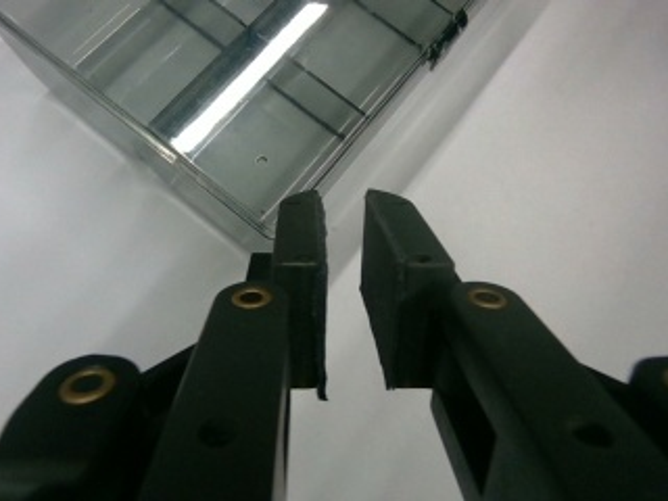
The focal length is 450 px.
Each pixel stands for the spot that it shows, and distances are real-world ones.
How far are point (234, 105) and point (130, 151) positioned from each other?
46 millimetres

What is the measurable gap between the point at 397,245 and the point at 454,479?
0.118 m

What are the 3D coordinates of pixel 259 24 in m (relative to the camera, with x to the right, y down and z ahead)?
(-0.032, -0.098, 0.195)

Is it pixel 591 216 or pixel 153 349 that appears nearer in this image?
pixel 153 349

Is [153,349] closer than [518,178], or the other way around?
[153,349]

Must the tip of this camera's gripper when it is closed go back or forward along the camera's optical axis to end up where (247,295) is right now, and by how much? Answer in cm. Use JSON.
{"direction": "back", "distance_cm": 3.4}

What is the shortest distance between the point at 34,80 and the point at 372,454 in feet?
0.651

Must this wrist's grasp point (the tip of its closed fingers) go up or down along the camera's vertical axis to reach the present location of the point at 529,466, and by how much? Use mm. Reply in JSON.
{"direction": "down", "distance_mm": 23}

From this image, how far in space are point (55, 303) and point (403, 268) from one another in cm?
13.9

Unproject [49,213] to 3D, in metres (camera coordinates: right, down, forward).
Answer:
(-0.109, -0.014, 0.167)

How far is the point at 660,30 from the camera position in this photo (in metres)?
0.230

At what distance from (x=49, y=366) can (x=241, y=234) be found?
8.3cm

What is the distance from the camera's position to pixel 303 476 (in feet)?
0.522

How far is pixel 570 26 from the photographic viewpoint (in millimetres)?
223

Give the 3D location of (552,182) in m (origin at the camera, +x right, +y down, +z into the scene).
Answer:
(0.094, -0.029, 0.201)

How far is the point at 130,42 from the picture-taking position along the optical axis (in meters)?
0.187

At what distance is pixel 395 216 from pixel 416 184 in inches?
3.81

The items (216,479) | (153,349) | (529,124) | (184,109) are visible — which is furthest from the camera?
(529,124)

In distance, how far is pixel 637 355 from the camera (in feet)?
0.617

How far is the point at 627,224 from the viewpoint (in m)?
0.202

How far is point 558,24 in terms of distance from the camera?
0.730 ft

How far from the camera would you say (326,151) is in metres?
0.188

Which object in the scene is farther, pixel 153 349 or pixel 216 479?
pixel 153 349

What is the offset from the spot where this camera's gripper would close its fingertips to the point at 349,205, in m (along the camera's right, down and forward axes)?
(0.003, -0.020, 0.073)

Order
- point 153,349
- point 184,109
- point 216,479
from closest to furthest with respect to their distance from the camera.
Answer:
1. point 216,479
2. point 153,349
3. point 184,109

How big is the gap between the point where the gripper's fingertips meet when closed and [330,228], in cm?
7.1

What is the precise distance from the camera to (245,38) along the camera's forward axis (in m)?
0.194
